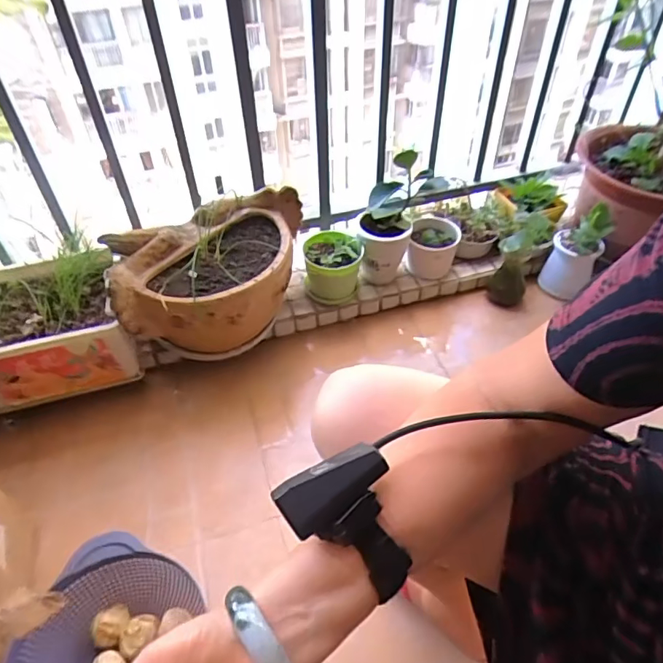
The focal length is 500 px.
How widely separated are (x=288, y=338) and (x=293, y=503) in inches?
31.66

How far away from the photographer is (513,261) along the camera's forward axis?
1.084 metres

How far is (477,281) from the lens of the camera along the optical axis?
3.882ft

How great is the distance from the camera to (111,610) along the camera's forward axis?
0.675 meters

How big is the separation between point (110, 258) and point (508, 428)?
32.72 inches

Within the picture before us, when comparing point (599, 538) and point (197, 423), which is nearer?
point (599, 538)

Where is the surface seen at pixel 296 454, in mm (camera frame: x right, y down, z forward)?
(-64, 222, 902)

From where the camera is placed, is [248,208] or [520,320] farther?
[520,320]

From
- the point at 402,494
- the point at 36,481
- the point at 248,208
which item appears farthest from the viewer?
the point at 248,208

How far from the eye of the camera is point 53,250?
0.959 metres

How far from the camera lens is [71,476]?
87.1cm

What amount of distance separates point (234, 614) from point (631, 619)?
290 millimetres

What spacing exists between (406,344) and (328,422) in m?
0.787

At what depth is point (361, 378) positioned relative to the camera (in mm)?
431

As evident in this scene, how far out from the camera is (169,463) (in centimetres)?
88.4

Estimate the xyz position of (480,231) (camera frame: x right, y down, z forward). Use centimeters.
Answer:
(34.5, -23.2, 115.6)

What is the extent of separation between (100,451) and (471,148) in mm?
1008

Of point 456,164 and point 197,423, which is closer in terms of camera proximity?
point 197,423

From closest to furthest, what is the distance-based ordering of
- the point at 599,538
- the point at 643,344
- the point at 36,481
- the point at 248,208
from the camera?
the point at 643,344 → the point at 599,538 → the point at 36,481 → the point at 248,208

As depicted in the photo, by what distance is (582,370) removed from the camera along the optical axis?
0.294m

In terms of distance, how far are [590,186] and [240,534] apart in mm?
1059

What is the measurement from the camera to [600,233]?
109.1cm

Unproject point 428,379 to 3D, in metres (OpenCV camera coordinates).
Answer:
(0.084, 0.042, 0.433)
